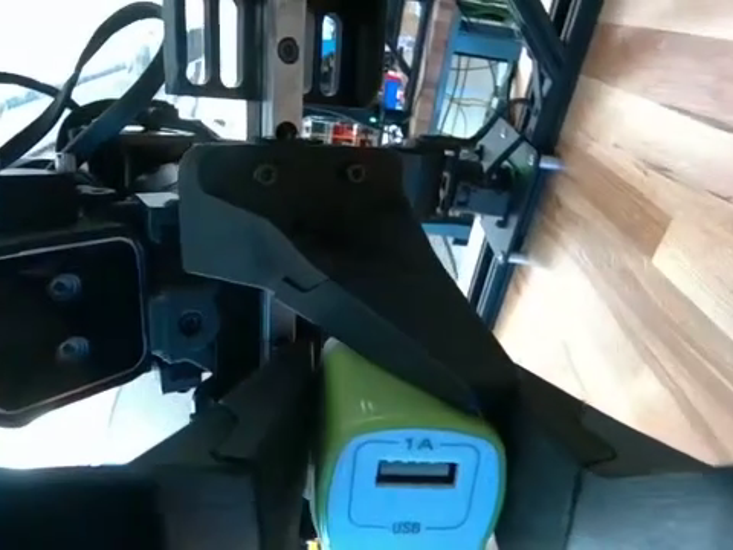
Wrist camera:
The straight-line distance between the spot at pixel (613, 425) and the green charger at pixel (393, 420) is 3.0 cm.
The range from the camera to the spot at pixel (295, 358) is 9.1 cm.
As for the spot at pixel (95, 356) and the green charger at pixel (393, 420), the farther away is the spot at pixel (95, 356).
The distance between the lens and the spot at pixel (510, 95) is 55.5 cm.
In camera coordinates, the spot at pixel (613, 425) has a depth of 6.7 cm.
